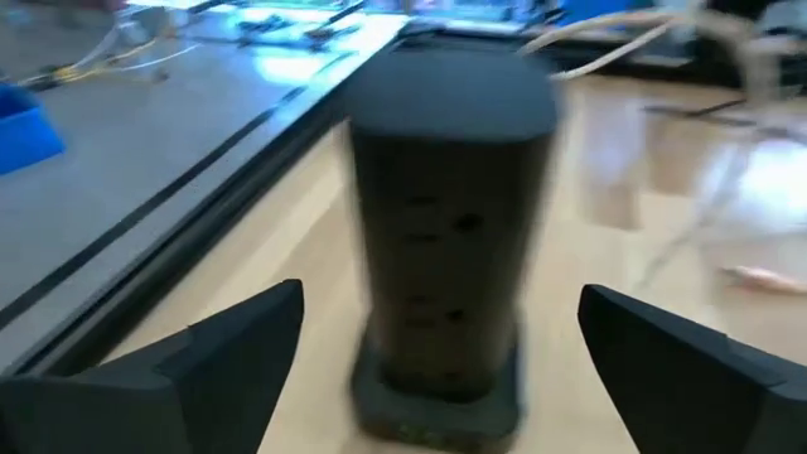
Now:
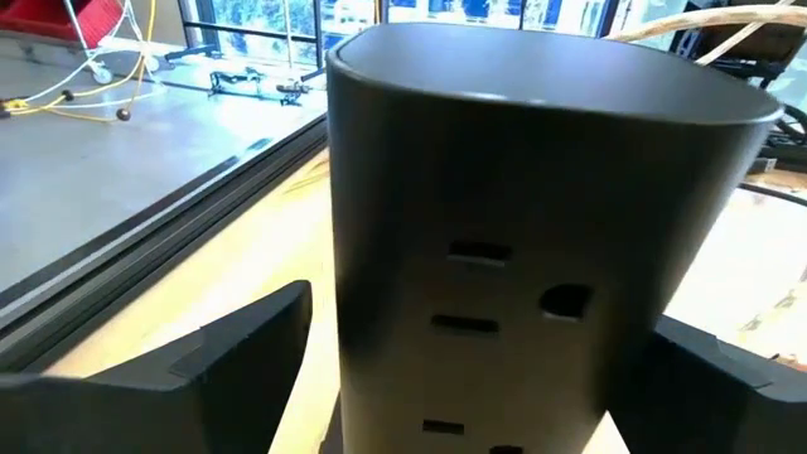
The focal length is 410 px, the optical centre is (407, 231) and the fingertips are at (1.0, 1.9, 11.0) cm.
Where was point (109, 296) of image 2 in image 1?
[189, 252]
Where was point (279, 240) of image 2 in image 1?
[324, 190]
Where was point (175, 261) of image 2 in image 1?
[245, 213]
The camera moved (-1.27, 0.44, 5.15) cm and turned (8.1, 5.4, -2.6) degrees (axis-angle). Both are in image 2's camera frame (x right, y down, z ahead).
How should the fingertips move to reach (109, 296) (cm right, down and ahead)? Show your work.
In image 1: (189, 252)
Lens distortion: small, but the point shifts too little to triangulate reliably
Depth ≈ 21.3 cm
Right of the camera ≈ -15.7 cm
Down from the camera ≈ 3.5 cm
Offset = (right, down, depth) − fingertips = (-15.7, 3.5, 21.3) − (1.0, 1.9, 11.0) = (-16.7, 1.6, 10.3) cm
Between the fingers? no
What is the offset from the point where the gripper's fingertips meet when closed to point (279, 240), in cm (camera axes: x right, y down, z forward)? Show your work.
In image 1: (324, 190)
Lens distortion: small
With the camera's turn undone = (324, 190) rotated by (-8.1, -5.4, 2.6) degrees = (284, 243)
Shift in x = 284 − 279 = 5 px, too small to triangulate
Depth ≈ 28.0 cm
Right of the camera = (x − centre x) × depth ÷ focal length = (279 − 407) × 28.0 ÷ 410 = -8.7 cm
Down from the camera = (y − centre y) × depth ÷ focal length = (240 − 231) × 28.0 ÷ 410 = 0.6 cm
Offset = (right, down, depth) − fingertips = (-8.7, 0.6, 28.0) − (1.0, 1.9, 11.0) = (-9.7, -1.3, 17.0) cm
Between the fingers? no
